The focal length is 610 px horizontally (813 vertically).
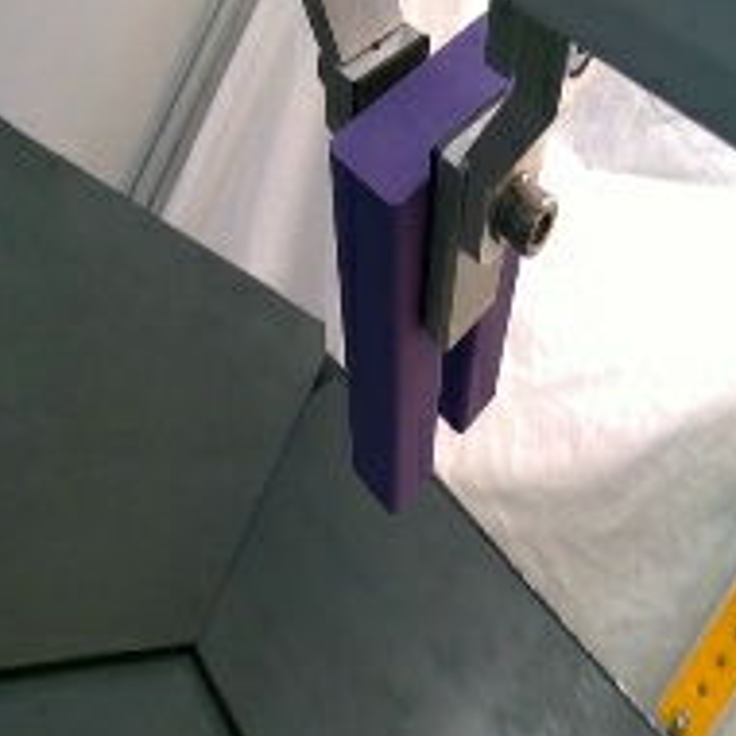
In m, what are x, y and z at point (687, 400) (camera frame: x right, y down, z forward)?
(0.249, 0.019, 0.466)

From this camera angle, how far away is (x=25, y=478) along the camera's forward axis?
0.305 m

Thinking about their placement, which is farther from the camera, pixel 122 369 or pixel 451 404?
pixel 122 369

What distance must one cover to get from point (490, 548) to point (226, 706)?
0.200m

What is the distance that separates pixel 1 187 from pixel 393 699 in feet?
1.015

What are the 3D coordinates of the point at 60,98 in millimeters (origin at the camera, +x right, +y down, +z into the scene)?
(-360, -236, 715)

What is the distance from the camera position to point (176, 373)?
397mm

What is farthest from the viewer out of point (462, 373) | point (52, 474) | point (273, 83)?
point (273, 83)

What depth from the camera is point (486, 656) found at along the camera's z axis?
0.394 meters

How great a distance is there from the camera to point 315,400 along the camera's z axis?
1.706ft

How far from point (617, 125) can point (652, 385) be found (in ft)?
0.681

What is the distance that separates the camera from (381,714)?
370mm

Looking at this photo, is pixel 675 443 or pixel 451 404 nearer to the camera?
pixel 451 404

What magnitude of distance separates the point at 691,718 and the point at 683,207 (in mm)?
313

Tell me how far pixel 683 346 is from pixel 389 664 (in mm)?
300

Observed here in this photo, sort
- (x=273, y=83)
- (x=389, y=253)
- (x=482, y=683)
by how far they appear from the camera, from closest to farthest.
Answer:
(x=389, y=253) → (x=482, y=683) → (x=273, y=83)

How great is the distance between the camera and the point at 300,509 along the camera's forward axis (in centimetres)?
45.5

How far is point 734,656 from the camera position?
1.333ft

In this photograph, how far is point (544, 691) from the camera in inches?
15.05

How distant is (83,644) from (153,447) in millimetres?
93

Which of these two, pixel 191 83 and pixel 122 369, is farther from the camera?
pixel 191 83

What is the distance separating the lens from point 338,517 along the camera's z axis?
17.81 inches

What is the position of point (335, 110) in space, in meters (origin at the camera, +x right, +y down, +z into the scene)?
(-0.007, -0.043, 0.138)
